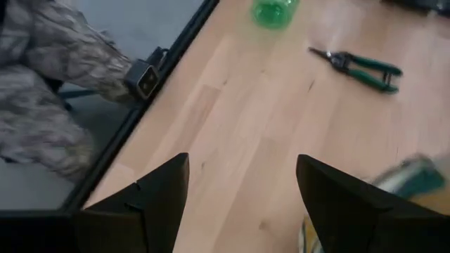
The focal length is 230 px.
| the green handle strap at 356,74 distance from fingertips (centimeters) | 38.3 |
